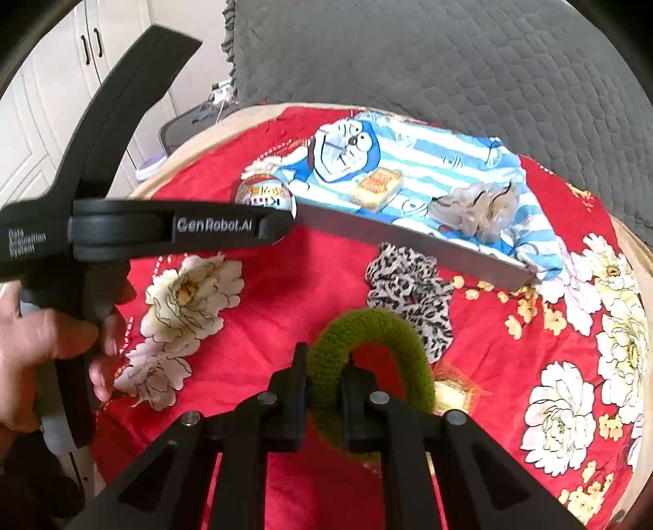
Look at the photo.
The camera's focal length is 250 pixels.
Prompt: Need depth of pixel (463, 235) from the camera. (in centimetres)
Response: Around 24.0 centimetres.

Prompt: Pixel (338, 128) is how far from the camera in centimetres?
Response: Around 34.6 centimetres.

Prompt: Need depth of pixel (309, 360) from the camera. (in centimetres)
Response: Around 10.0 centimetres.

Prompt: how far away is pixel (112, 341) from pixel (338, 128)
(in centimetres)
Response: Around 40.1 centimetres.

